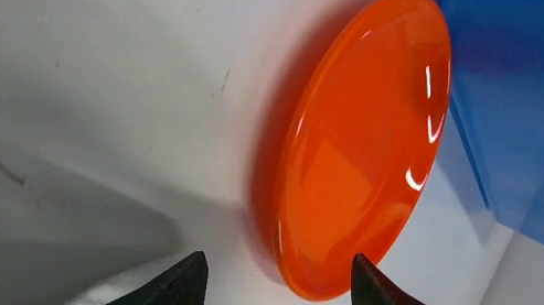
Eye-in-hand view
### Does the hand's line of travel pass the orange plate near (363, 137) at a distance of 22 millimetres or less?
No.

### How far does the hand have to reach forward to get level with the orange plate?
87 millimetres.

